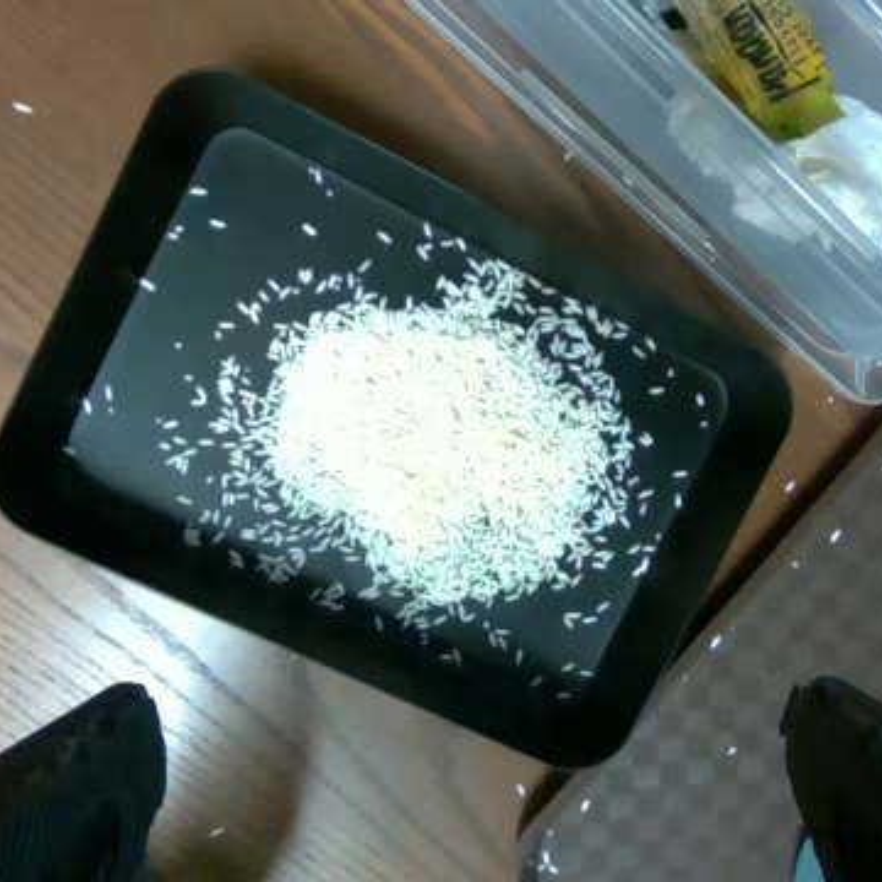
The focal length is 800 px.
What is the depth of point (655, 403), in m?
0.351
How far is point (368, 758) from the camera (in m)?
0.357
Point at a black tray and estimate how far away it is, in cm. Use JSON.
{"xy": [542, 687], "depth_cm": 35.8}
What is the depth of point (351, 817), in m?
0.359
